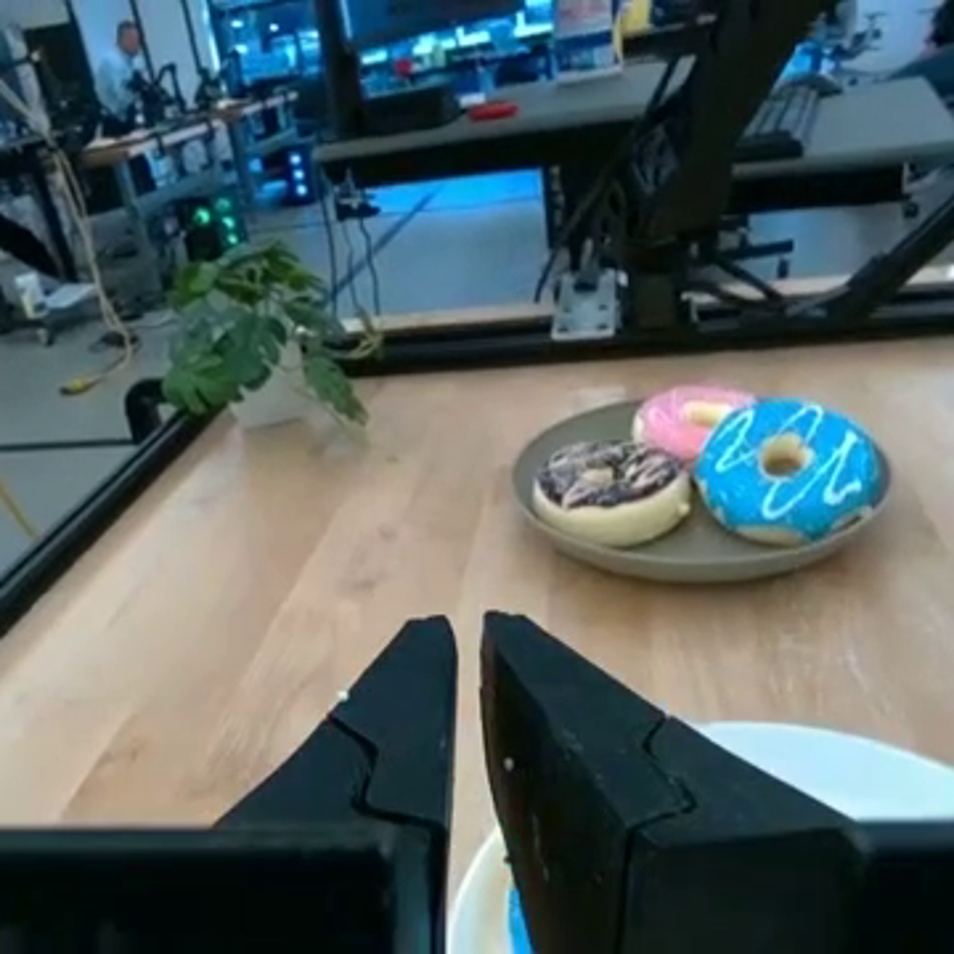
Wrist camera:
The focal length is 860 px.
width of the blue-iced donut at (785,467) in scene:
0.08 m
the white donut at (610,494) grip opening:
0.08 m
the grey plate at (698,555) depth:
0.43 m
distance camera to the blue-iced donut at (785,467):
0.43 m
